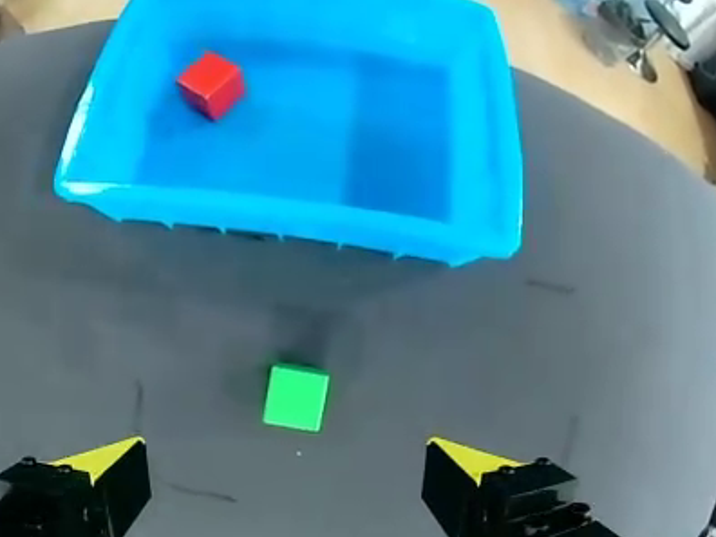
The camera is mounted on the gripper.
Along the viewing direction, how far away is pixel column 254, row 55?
Around 9.3 inches.
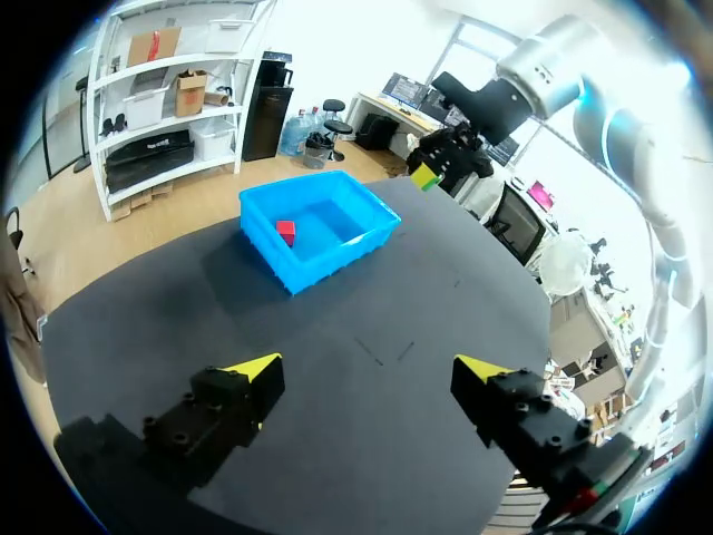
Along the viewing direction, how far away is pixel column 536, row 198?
Around 82.5 inches.
